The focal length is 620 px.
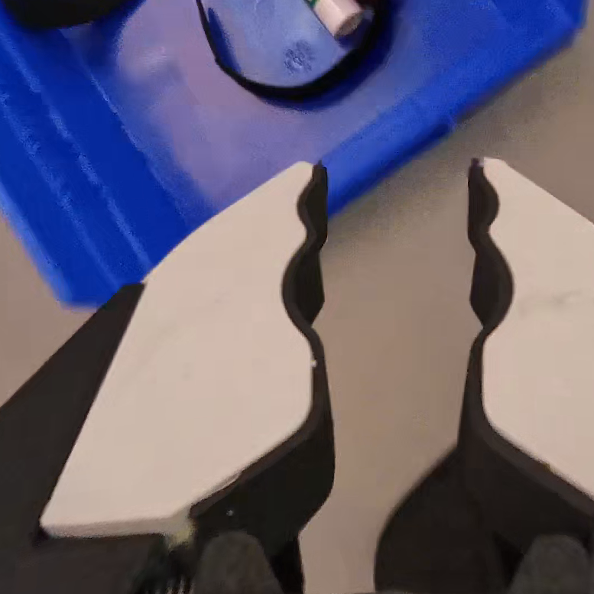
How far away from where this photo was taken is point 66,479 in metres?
0.07

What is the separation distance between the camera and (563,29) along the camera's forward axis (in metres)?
0.21

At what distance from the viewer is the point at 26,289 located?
0.34m

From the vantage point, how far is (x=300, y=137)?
0.975 feet

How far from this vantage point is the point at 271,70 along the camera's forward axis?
29.8 cm

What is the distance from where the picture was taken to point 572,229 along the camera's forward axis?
9.5cm

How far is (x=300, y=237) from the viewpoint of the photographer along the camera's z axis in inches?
4.00
